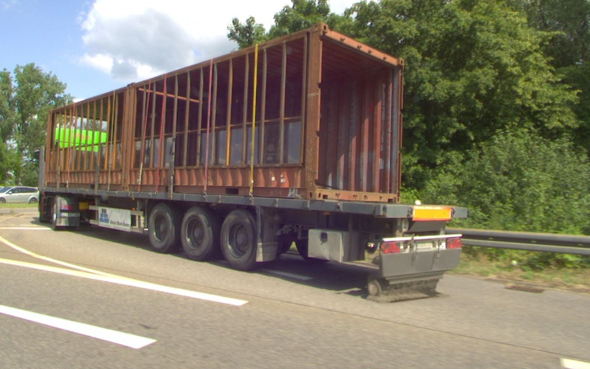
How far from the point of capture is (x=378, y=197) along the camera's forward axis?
7798 millimetres

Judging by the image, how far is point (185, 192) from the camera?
9186mm

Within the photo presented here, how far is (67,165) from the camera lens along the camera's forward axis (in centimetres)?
1550

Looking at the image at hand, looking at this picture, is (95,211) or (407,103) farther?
(95,211)

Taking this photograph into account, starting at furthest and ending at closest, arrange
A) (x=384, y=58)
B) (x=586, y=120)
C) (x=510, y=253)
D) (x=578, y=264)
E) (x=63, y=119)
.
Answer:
(x=586, y=120)
(x=63, y=119)
(x=510, y=253)
(x=578, y=264)
(x=384, y=58)

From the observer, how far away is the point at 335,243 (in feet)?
21.3

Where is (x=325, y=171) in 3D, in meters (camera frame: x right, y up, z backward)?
(0.43, 0.18, -6.76)

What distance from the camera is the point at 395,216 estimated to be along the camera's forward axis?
5.97 m

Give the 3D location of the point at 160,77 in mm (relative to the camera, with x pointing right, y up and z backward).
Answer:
(-3052, 2323, -9993)

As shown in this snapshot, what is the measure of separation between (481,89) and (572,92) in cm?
628

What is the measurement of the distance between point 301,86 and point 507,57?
1351 cm

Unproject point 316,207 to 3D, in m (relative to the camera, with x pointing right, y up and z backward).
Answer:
(0.30, -0.32, -6.76)

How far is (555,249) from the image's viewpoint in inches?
325

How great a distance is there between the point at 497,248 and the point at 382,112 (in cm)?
313

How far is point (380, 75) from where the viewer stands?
9042 mm

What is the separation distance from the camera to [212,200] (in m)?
8.47

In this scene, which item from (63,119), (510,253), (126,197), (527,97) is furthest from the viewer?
(527,97)

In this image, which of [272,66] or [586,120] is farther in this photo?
[586,120]

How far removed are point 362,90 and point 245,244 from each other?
149 inches

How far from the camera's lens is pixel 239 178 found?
8.06 metres

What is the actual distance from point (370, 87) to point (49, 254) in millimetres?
7044

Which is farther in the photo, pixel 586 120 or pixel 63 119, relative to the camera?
pixel 586 120

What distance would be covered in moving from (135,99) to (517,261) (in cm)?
901
